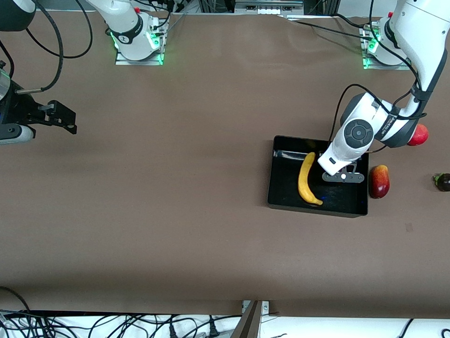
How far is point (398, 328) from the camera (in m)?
0.953
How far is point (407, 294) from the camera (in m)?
0.977
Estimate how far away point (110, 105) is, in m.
1.199
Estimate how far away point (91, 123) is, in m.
1.171
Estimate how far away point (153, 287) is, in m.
0.982
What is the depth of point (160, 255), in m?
1.014
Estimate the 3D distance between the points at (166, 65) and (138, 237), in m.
0.696
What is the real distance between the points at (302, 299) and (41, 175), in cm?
101.3
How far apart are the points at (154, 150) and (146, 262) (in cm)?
39.7
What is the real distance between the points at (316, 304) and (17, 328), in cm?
93.6
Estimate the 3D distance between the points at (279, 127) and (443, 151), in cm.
61.4
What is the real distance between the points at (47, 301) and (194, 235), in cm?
49.8
